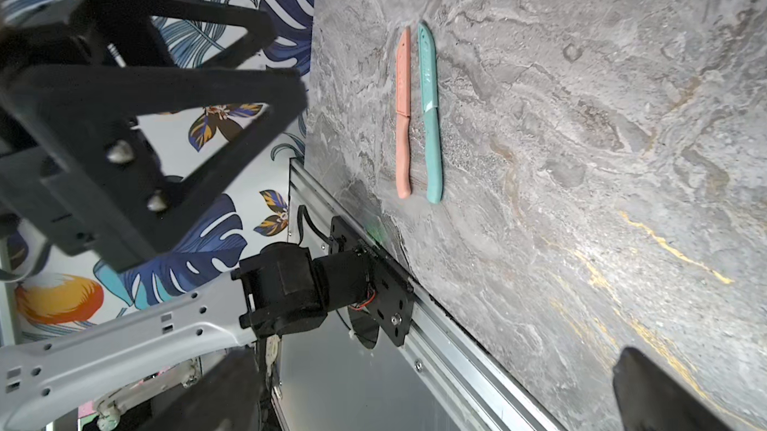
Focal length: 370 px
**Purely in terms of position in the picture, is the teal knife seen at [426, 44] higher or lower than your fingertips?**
higher

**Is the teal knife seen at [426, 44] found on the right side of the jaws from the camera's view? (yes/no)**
no

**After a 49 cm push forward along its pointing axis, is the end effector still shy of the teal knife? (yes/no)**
no

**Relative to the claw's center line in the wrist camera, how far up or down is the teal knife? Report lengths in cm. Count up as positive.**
2

